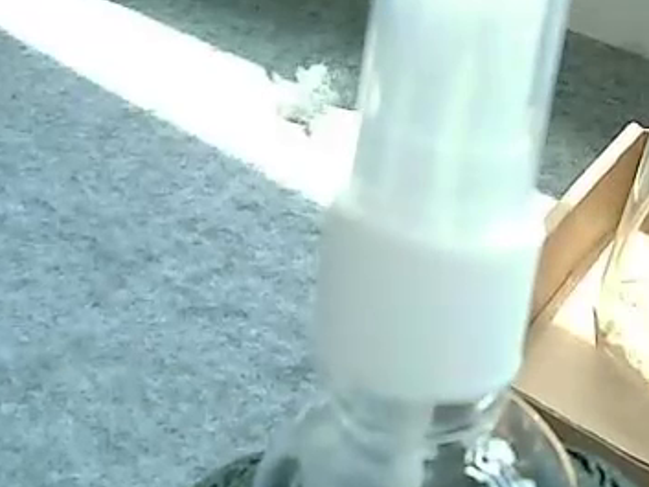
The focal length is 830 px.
The spot at column 22, row 460 has a depth from the camera of 24 cm.
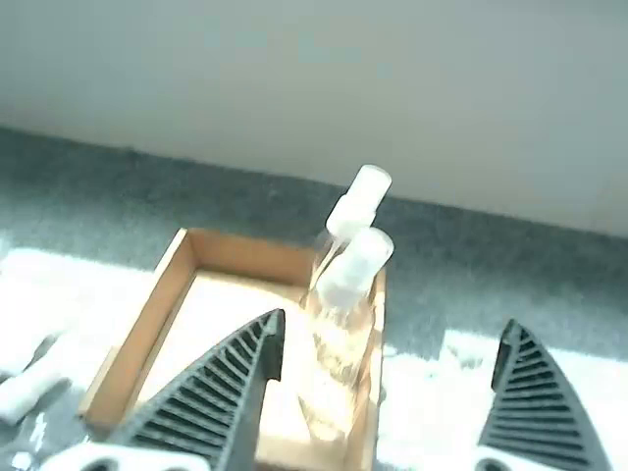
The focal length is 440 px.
The spot at column 563, row 53 has a depth from the camera of 33 cm.
